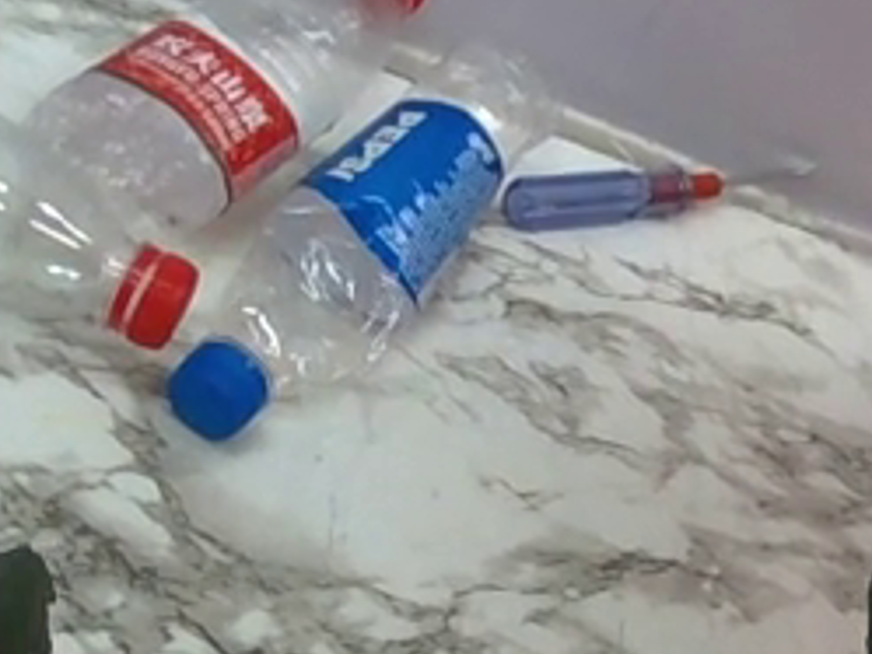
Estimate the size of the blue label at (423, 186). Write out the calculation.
Real size ≈ 5.6 cm
Edges: (369, 127), (468, 236)
Size in pixels = √((468 − 369)² + (236 − 127)²) = 147 px
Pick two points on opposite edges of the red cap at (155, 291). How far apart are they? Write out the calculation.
Real size ≈ 3.2 cm
Edges: (132, 339), (176, 252)
Size in pixels = √((176 − 132)² + (339 − 252)²) = 97 px
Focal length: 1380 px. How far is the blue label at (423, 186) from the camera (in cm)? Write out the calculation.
Distance = focal length × real size ÷ size in pixels = 1380 × 5.6 ÷ 147 = 52.6 cm
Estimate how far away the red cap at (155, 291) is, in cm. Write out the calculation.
Distance = focal length × real size ÷ size in pixels = 1380 × 3.2 ÷ 97 = 45.5 cm
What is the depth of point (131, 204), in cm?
46.5
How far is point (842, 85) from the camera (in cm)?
67.0
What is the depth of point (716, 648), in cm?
50.8
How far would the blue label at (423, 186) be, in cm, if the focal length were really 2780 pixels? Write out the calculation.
Distance = focal length × real size ÷ size in pixels = 2780 × 5.6 ÷ 147 = 105.9 cm
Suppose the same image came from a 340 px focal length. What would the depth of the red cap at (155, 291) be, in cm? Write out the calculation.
Distance = focal length × real size ÷ size in pixels = 340 × 3.2 ÷ 97 = 11.2 cm
